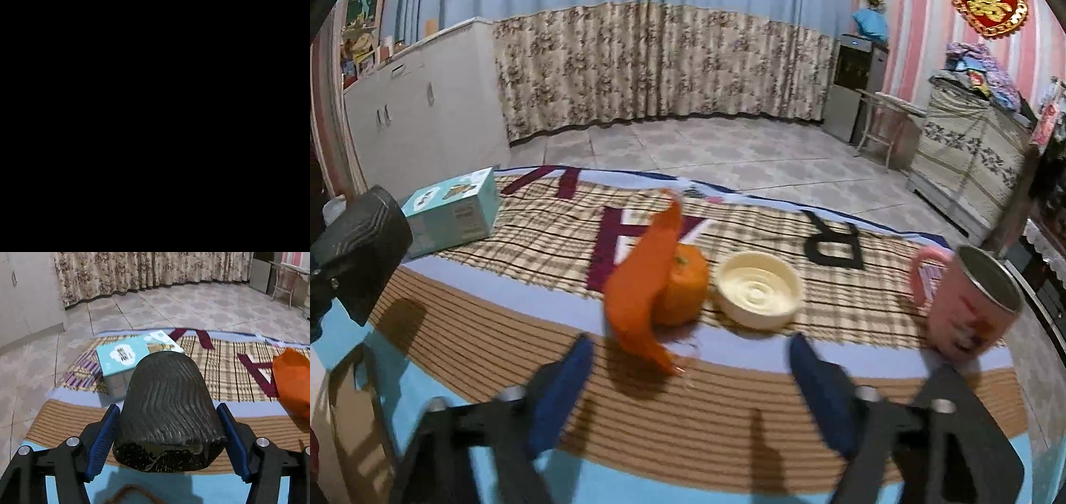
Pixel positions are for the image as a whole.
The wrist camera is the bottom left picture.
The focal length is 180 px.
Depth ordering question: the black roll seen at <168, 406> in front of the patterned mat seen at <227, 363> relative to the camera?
Yep.
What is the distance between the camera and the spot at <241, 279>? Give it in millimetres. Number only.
2308
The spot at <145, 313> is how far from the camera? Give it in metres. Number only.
1.542
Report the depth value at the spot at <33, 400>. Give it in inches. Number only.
33.9
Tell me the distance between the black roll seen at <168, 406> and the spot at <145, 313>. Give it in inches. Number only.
61.7
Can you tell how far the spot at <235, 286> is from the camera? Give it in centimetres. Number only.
222.7
